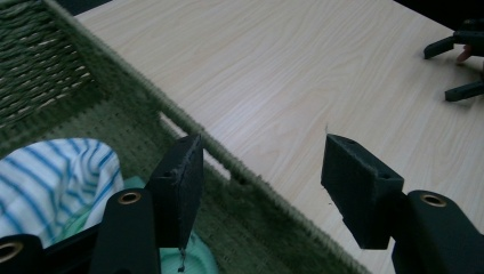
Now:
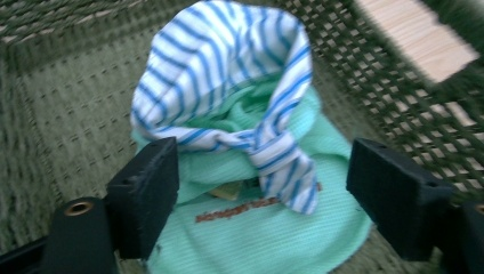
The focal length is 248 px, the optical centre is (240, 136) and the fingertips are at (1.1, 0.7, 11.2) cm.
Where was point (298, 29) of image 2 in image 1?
[102, 165]
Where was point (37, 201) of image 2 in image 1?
out of view
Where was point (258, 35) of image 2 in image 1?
[80, 168]
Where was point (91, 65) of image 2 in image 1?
out of view
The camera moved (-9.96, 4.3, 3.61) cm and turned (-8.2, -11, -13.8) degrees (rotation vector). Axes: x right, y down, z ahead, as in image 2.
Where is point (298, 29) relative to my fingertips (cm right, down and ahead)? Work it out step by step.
Match in image 1: (102, 165)
Lens distortion: small
Without the rotation = (102, 165) rotated by (8.2, 11, 13.8) degrees = (160, 103)
Shift in x = 160 - 298 = -138 px
Pixels from centre = 160 - 240 = -80 px
Depth = (focal length * move right - pixels from centre * move ahead) / shift = (248 * (-9.96) - (-80) * 3.61) / (-138) = (-2470.08 - (-288.8)) / (-138) = -2181.28 / (-138) = 15.8 cm
Right of the camera = (x - centre x) * depth / focal length = (298 - 240) * 15.8 / 248 = 3.7 cm
Down from the camera = (y - centre y) * depth / focal length = (29 - 136) * 15.8 / 248 = -6.8 cm
Offset = (right, down, depth) - fingertips = (3.7, -6.8, 15.8) - (1.1, 0.7, 11.2) = (2.6, -7.5, 4.6) cm
Between the fingers? no
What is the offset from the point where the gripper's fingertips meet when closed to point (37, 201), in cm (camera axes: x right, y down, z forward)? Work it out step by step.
Match in image 1: out of view, so can't triangulate
Estimated depth ≈ 15.9 cm
Right of the camera ≈ -13.2 cm
Down from the camera ≈ 4.2 cm
Offset = (right, down, depth) - fingertips = (-13.2, 4.2, 15.9) - (1.1, 0.7, 11.2) = (-14.3, 3.5, 4.7) cm
Between the fingers? no
